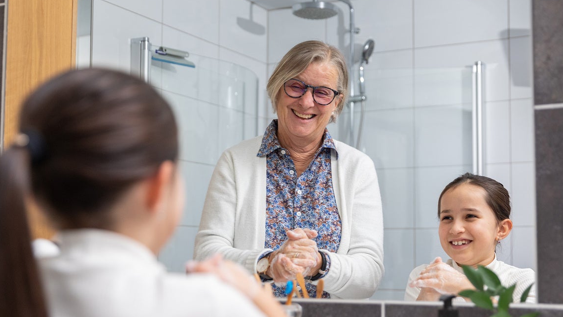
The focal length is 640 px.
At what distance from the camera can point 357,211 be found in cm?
130

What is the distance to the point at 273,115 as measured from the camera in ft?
4.78

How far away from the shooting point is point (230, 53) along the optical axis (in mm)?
1625

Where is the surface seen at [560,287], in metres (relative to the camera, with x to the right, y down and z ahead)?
(0.42, 0.19, 0.97)

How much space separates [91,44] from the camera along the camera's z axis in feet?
4.81

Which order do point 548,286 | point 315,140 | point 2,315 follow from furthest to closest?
point 315,140 → point 548,286 → point 2,315

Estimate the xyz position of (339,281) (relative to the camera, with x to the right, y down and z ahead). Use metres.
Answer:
(0.11, 0.23, 1.19)

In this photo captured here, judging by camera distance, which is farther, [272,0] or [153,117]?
[272,0]

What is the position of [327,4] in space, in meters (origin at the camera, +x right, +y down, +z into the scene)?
(0.10, -0.35, 1.48)

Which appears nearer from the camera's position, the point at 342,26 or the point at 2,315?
the point at 2,315

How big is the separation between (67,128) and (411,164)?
96 cm

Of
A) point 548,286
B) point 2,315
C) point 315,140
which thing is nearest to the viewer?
point 2,315

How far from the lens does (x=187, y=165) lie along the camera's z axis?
1510 mm

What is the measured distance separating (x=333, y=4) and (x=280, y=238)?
554 millimetres

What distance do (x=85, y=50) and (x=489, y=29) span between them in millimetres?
879

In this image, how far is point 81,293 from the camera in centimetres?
54

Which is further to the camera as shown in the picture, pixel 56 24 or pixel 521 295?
pixel 56 24

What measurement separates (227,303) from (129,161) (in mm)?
148

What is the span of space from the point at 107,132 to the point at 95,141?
0.04 feet

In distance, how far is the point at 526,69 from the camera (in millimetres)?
1062

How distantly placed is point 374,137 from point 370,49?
0.21 m

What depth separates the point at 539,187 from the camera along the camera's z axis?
0.99m

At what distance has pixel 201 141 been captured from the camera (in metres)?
1.57
